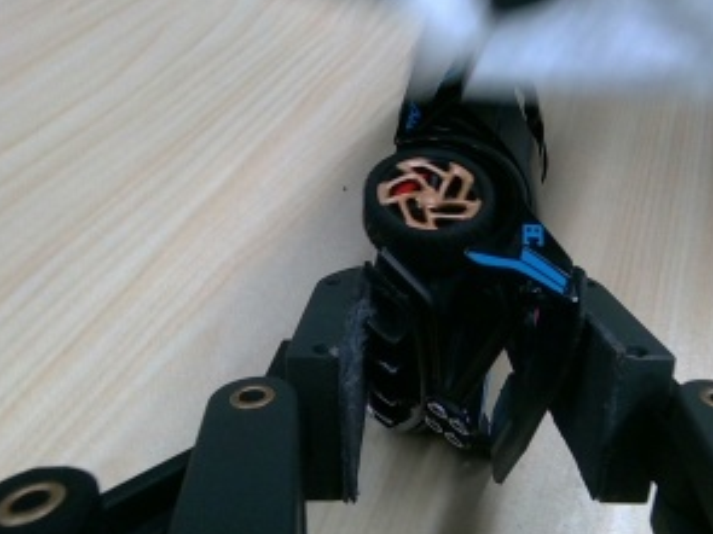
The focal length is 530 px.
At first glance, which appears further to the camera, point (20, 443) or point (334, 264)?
point (334, 264)

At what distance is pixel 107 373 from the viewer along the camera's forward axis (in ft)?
0.46

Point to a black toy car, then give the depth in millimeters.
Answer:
(458, 245), 82 millimeters

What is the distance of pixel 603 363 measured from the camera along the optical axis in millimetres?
70

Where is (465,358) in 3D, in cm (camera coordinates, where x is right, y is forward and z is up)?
(1.9, 8.8, -1.6)

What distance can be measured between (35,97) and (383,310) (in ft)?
0.64

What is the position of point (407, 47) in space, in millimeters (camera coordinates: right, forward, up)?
(23, 236, 99)

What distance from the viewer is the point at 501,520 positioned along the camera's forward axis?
0.368 ft

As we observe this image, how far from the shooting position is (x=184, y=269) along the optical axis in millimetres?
160

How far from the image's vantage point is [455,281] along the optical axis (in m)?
0.09

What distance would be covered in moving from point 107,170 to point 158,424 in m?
0.10

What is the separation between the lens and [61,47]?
9.43 inches

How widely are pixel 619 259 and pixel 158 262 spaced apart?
0.464ft

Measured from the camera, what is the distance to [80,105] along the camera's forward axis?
21.3cm

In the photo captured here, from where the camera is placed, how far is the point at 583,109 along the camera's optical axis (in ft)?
0.67

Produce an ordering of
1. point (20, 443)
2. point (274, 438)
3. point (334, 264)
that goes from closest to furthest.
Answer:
point (274, 438) → point (20, 443) → point (334, 264)

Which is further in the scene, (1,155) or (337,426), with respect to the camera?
(1,155)

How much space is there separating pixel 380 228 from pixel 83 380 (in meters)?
0.10
